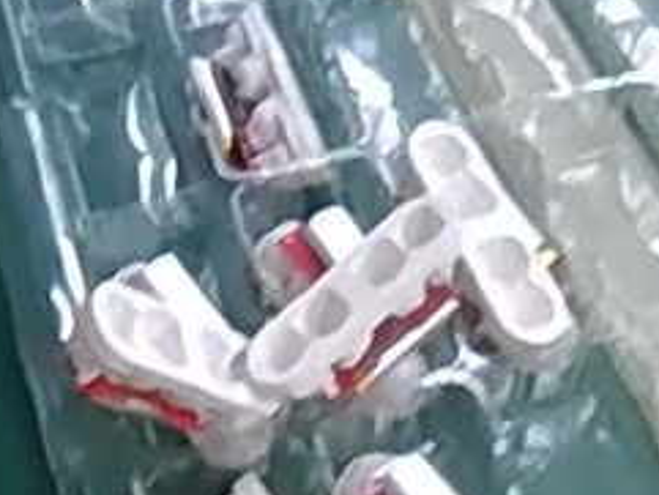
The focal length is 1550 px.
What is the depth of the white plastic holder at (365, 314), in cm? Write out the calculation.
Opposite edges: (260, 397), (458, 230)
True size ≈ 6.4 cm
Apparent size = √((458 - 260)² + (397 - 230)²) = 259 px
Depth = focal length · true size / apparent size = 1550 · 6.4 / 259 = 38.3 cm
